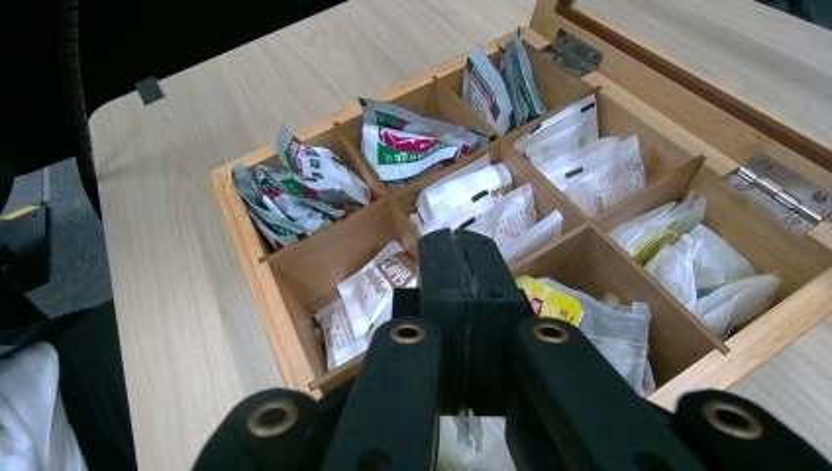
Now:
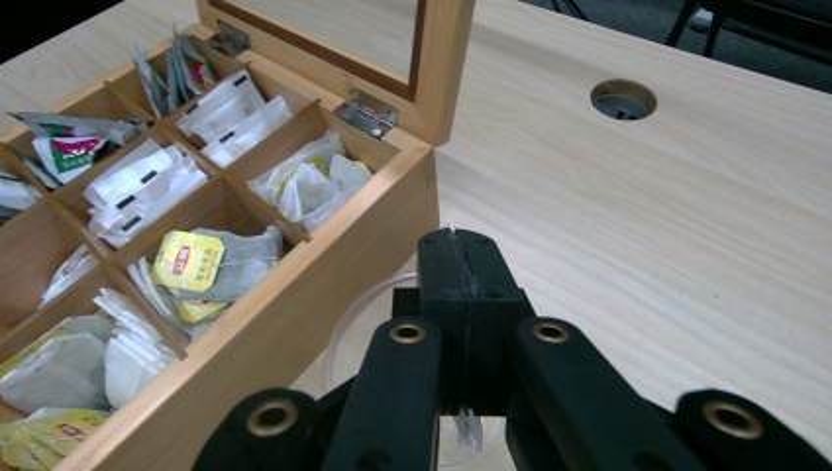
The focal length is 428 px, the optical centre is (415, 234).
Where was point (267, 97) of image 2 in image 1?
[604, 130]
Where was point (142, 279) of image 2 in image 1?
hidden
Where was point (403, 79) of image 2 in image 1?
out of view
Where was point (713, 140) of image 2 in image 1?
out of view
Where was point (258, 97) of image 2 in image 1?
[594, 128]
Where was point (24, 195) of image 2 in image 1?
[348, 180]
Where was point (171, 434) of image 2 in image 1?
out of view
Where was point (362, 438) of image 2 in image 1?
on the gripper
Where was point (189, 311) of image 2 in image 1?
hidden
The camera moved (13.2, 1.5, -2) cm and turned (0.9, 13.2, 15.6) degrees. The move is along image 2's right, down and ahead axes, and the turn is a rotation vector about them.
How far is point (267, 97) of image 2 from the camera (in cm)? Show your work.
In image 1: (604, 130)
Lens distortion: small
With the camera's turn undone = (604, 130) rotated by (-0.9, -13.2, -15.6) degrees = (465, 112)
Disparity in x = 465 - 267 = 198 px
Pixels from centre = 465 - 415 = 50 px
Depth = (focal length * move right - pixels from centre * move ahead) / disparity = (428 * 13.2 - 50 * (-2)) / 198 = (5649.6 - (-100)) / 198 = 5749.6 / 198 = 29.0 cm
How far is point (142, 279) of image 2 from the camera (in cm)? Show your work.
In image 1: hidden, so can't triangulate
Depth ~ 20.3 cm
